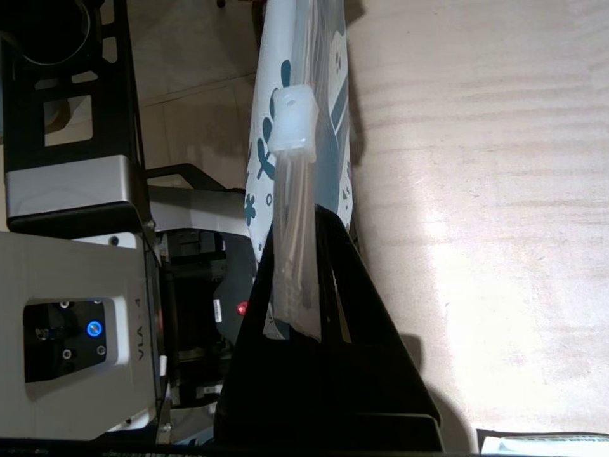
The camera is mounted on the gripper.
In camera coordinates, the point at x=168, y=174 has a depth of 838 millimeters.
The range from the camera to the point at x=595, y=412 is 212 millimeters.
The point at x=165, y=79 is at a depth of 1121 millimeters.
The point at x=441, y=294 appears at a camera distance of 226 millimeters.
